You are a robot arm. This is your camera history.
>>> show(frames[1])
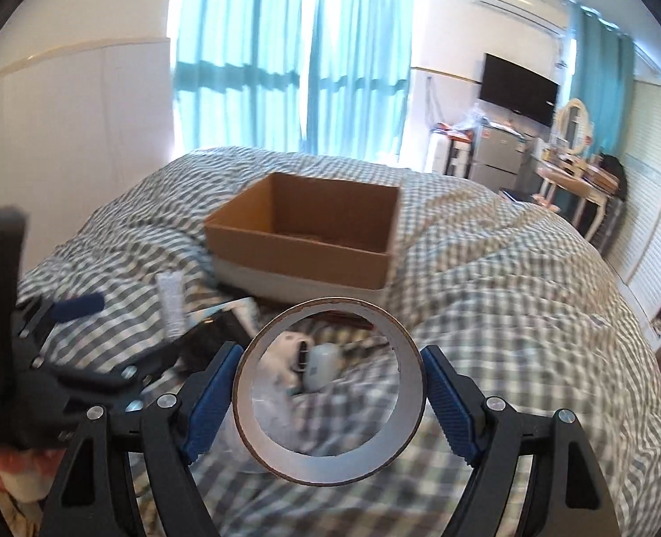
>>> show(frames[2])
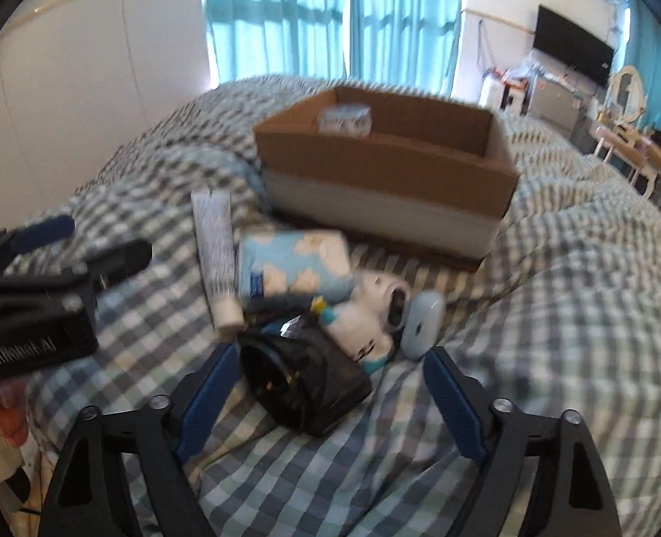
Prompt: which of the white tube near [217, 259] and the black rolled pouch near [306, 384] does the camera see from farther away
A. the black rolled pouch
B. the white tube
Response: B

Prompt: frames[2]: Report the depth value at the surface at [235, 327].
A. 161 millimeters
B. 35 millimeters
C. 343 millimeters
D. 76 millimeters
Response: A

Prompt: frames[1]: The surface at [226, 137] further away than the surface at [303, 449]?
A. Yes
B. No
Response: A

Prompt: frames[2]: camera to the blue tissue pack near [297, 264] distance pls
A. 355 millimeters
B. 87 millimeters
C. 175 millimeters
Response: C

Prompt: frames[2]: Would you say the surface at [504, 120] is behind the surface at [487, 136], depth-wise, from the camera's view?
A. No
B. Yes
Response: B

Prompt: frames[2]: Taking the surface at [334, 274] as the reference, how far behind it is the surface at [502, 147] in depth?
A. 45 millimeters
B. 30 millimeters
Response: B

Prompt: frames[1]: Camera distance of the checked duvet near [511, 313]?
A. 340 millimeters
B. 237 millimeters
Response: B

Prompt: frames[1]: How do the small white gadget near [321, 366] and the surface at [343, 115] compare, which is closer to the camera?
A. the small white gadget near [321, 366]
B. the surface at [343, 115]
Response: A

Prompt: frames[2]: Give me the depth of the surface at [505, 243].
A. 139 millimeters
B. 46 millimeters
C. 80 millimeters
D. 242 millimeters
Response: D

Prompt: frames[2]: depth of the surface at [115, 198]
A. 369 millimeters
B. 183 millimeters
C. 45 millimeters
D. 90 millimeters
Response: B

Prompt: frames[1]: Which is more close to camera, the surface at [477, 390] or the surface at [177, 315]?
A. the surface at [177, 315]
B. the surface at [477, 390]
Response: B

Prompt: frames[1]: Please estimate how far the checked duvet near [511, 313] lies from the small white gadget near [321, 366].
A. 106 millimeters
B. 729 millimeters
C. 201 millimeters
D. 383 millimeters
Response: C

